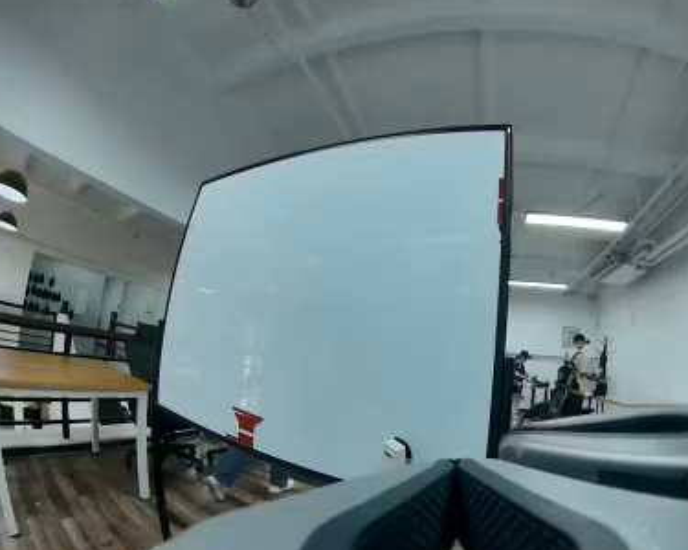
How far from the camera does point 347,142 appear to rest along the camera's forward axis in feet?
2.79

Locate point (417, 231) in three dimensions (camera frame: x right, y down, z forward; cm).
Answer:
(16.7, -10.5, 63.9)

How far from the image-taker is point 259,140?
344.2 cm

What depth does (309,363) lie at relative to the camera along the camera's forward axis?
2.290 feet

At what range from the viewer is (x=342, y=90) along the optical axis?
271.8 centimetres

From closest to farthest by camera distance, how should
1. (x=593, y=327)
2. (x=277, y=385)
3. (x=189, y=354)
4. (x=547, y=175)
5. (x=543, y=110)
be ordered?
(x=277, y=385) < (x=189, y=354) < (x=543, y=110) < (x=547, y=175) < (x=593, y=327)

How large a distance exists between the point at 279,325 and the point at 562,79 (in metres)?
3.11

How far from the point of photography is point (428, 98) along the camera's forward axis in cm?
256.3

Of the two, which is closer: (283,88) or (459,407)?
(459,407)

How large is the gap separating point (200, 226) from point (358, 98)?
2396mm

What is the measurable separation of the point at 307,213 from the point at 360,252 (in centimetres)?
23.0

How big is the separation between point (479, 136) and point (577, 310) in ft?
18.02

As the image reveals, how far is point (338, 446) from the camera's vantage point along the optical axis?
597mm

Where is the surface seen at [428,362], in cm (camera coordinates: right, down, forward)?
(17.0, 18.3, 54.2)

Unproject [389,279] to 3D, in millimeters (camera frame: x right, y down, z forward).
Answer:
(104, 10, 643)

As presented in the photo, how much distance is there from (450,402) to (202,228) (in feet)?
3.54

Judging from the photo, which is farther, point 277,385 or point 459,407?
point 277,385

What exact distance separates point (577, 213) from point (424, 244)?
14.413 ft

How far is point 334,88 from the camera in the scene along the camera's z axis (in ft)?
8.88

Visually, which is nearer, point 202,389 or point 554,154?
point 202,389

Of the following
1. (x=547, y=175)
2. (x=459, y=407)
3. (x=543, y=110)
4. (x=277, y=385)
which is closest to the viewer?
(x=459, y=407)

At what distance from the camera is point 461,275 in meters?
0.55

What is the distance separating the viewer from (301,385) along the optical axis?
693mm
